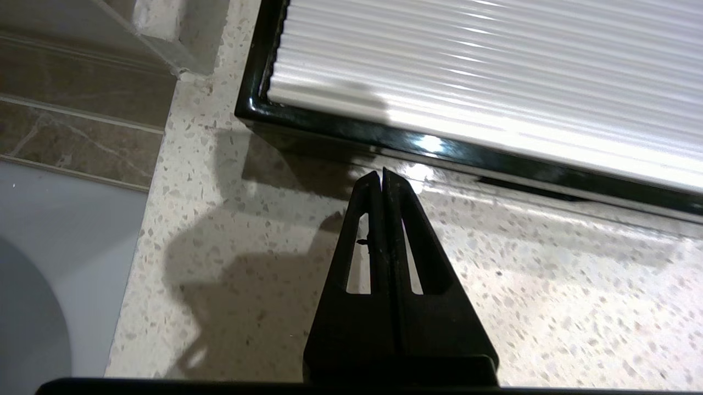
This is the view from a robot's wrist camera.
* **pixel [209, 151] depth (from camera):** 175mm
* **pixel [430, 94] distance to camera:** 114mm
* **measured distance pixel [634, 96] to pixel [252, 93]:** 125mm
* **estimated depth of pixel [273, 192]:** 176mm
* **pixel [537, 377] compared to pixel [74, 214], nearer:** pixel [537, 377]
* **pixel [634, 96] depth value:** 117mm
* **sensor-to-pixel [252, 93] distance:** 115mm
